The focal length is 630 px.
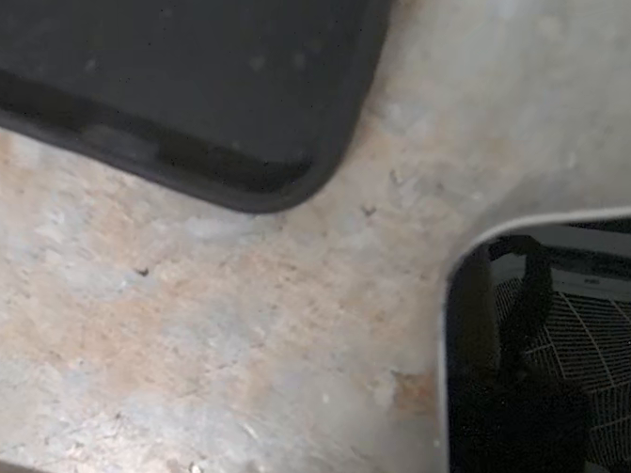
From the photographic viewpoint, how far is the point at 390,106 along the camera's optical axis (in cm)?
10.0

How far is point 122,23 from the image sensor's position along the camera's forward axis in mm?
100

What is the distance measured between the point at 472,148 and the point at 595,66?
0.059 ft

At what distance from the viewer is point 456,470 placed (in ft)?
0.306

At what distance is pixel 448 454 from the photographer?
9.3cm

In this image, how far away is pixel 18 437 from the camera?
4.40 inches

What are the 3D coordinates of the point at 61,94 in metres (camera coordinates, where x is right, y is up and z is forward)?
(-0.042, 0.021, 0.102)

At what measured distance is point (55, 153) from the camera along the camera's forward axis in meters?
0.106

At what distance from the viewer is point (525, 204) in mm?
99

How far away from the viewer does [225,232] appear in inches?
4.10

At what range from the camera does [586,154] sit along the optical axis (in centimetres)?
9.8

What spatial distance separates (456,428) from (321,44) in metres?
0.055

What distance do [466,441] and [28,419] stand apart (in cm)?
7.9

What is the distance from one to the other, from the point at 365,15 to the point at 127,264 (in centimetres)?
5.2

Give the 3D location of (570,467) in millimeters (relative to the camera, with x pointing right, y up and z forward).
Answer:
(35, -31, 91)

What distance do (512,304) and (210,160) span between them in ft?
0.158

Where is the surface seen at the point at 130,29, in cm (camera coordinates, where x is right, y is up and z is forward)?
(-3.0, 2.9, 10.0)

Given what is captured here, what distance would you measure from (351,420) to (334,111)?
4.6 centimetres

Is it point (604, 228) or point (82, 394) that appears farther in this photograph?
point (82, 394)
